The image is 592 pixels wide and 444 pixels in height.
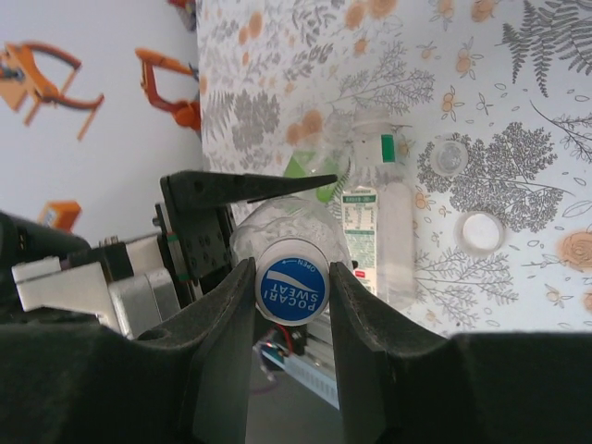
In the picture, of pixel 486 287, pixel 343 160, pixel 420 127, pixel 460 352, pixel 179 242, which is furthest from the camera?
pixel 343 160

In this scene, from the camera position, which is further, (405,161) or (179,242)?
(405,161)

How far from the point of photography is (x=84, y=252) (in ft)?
0.487

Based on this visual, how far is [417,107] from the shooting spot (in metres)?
0.364

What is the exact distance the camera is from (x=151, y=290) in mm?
151

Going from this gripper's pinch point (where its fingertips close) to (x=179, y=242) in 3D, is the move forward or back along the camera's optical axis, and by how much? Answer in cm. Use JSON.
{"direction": "forward", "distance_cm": 5.6}

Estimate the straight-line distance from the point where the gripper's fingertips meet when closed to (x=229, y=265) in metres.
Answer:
0.104

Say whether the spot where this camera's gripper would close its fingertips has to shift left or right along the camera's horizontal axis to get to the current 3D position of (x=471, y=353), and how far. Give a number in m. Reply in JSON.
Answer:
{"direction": "right", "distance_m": 0.018}

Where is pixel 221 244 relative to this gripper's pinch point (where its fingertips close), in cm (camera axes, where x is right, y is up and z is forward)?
(-4.8, 0.3, 8.8)

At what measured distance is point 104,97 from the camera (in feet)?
2.352

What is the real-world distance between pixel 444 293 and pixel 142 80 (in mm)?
719

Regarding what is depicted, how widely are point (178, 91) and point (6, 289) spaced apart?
2.308ft

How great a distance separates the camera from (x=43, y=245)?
20.5cm

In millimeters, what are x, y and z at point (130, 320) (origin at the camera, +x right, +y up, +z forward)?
(-67, -40, 146)

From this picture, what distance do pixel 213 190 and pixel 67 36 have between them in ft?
2.216

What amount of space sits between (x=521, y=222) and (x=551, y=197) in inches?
1.18

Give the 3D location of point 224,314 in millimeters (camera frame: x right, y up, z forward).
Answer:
(-17, -22, 85)

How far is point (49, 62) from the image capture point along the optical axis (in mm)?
656

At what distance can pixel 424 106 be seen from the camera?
0.358 metres

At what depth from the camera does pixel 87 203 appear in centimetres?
71.5

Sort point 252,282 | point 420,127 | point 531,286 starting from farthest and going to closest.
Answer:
point 420,127, point 531,286, point 252,282

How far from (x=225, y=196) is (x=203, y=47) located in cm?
63.3

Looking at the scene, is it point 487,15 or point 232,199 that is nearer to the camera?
point 232,199

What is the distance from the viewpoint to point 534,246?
0.292 meters

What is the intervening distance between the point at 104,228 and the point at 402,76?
64.2 cm

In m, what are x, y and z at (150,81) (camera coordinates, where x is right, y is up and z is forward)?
(-0.314, 0.295, 0.768)

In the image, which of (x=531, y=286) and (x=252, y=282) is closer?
(x=252, y=282)
